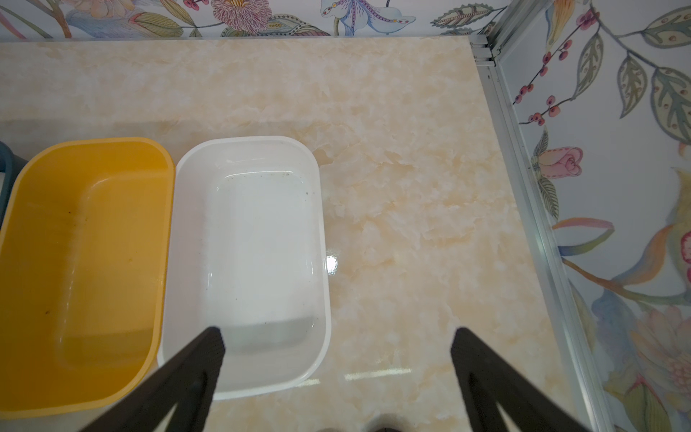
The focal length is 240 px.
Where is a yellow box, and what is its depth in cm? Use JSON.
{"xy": [93, 143], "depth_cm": 27.1}
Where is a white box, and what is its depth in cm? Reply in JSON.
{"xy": [247, 139], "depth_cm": 28.6}
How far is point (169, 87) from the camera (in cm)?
37.2
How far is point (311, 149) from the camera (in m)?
0.361
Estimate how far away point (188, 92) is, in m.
0.372
